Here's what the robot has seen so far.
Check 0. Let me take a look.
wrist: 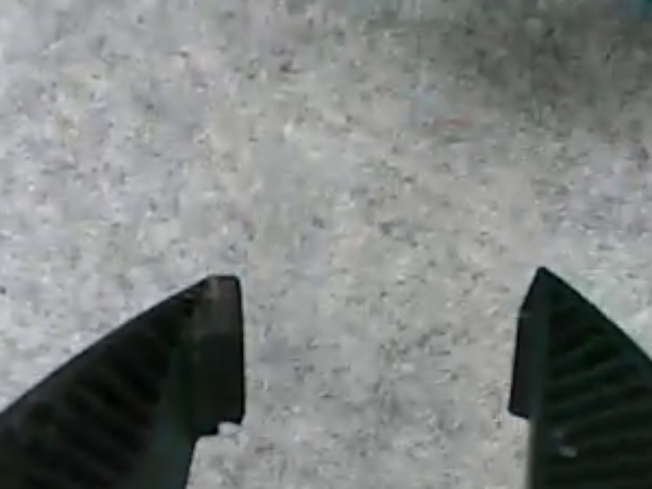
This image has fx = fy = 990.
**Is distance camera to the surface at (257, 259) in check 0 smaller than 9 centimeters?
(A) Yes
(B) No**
(B) No

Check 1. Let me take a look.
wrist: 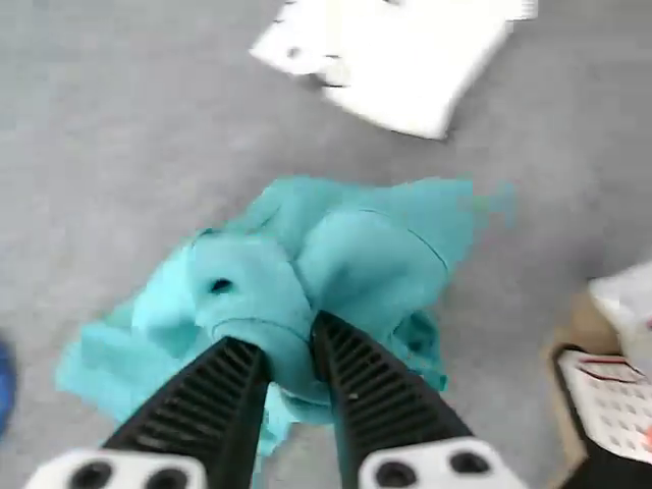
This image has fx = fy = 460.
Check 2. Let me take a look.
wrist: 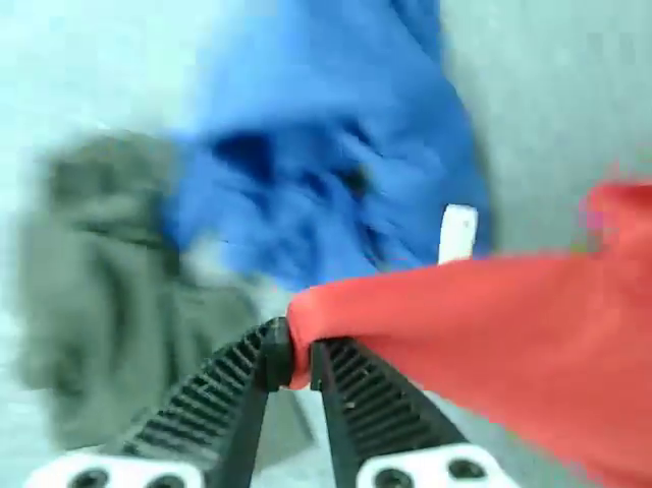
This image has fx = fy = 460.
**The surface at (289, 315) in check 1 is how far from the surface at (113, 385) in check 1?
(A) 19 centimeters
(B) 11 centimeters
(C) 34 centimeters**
(A) 19 centimeters

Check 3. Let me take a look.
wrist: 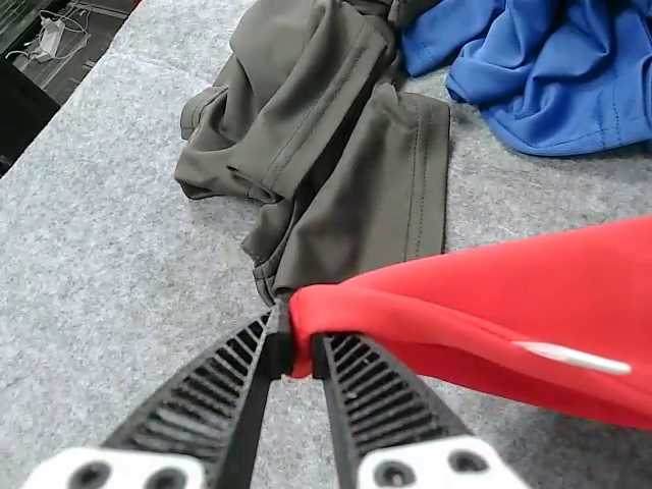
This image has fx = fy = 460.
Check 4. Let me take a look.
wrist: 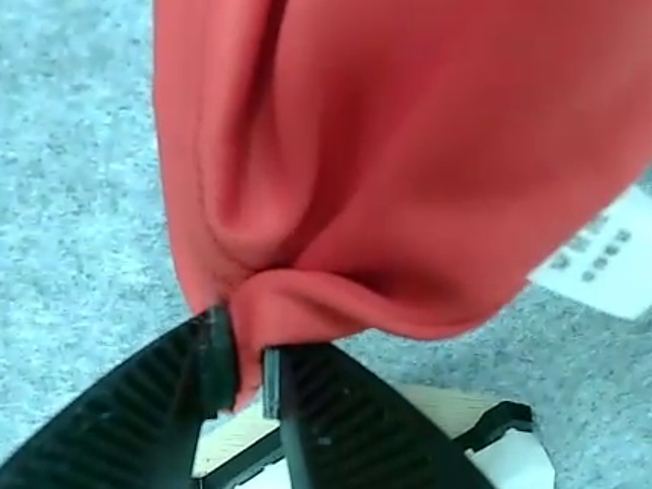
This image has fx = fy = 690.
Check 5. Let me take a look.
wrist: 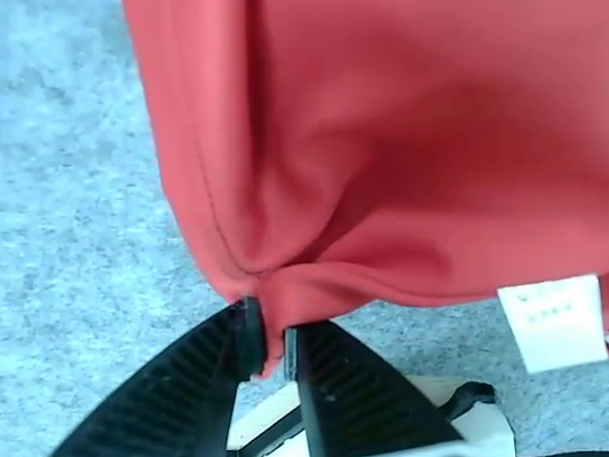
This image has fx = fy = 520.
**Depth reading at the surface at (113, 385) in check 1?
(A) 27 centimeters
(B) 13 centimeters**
(A) 27 centimeters

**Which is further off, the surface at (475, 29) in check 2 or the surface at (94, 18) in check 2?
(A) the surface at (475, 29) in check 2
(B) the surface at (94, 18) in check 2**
(B) the surface at (94, 18) in check 2

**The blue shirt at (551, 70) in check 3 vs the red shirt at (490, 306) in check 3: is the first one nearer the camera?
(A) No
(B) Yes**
(A) No

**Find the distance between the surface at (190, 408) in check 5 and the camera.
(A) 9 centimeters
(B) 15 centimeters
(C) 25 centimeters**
(A) 9 centimeters

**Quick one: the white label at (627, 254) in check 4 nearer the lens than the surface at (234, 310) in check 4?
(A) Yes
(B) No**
(B) No

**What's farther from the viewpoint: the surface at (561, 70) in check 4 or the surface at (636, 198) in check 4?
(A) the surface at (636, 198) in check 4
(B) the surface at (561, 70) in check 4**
(A) the surface at (636, 198) in check 4

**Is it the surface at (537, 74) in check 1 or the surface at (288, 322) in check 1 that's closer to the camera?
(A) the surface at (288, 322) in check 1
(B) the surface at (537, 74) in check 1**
(A) the surface at (288, 322) in check 1

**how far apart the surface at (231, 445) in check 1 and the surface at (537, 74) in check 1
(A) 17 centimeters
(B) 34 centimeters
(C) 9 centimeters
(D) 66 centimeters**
(B) 34 centimeters

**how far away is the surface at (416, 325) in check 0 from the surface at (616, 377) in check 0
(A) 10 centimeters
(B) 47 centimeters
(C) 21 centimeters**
(A) 10 centimeters

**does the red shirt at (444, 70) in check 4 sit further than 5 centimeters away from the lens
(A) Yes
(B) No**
(A) Yes

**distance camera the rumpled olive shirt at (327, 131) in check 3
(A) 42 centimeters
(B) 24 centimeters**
(B) 24 centimeters

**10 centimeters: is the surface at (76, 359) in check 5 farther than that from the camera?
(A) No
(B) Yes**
(B) Yes

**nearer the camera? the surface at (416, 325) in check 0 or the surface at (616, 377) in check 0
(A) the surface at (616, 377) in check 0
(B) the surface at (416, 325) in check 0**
(A) the surface at (616, 377) in check 0

